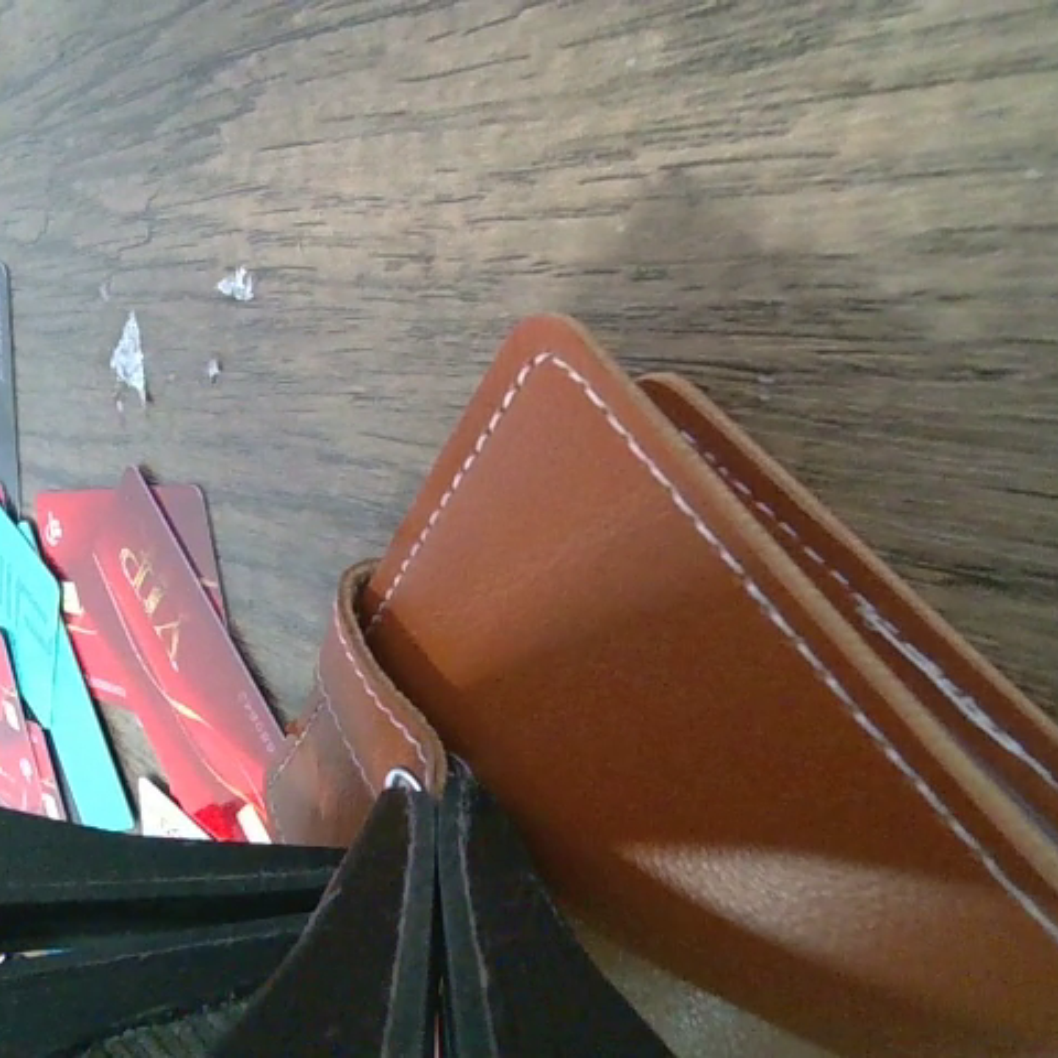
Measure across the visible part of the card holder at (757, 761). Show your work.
Actual span ≈ 4.2 cm
Edge pixels: (674, 973), (846, 531)
Apparent span = √((846 - 674)² + (973 - 531)²) = 474 px
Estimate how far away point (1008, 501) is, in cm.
6.9
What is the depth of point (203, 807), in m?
0.188
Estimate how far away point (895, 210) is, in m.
0.070
